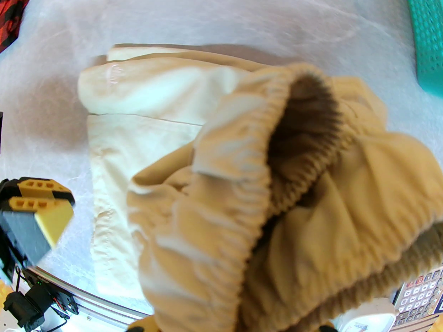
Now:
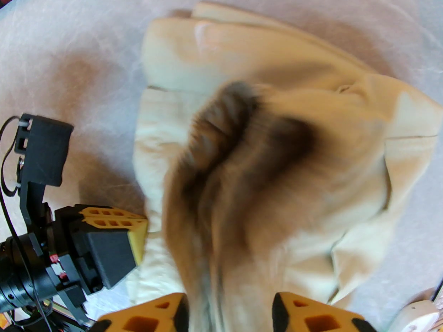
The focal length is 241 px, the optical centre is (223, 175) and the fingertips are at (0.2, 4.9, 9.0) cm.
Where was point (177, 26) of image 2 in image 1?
[94, 72]
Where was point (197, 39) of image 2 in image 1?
[107, 78]
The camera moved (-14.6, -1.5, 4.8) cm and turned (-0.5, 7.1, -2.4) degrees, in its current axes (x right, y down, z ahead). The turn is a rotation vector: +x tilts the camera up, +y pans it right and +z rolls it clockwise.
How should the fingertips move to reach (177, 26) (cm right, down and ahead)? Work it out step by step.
In image 1: (94, 72)
Lens distortion: too large to triangulate
Estimated depth ≈ 15.0 cm
Right of the camera ≈ -3.5 cm
Down from the camera ≈ -11.2 cm
From the fingertips = (right, down, depth) - fingertips = (-3.5, -11.2, 15.0) - (0.2, 4.9, 9.0) = (-3.7, -16.1, 6.0) cm
Between the fingers? no
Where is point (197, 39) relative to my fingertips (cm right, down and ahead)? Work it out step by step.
In image 1: (107, 78)
Lens distortion: too large to triangulate
Estimated depth ≈ 15.2 cm
Right of the camera ≈ -1.9 cm
Down from the camera ≈ -10.0 cm
From the fingertips = (right, down, depth) - fingertips = (-1.9, -10.0, 15.2) - (0.2, 4.9, 9.0) = (-2.1, -14.9, 6.2) cm
Between the fingers? no
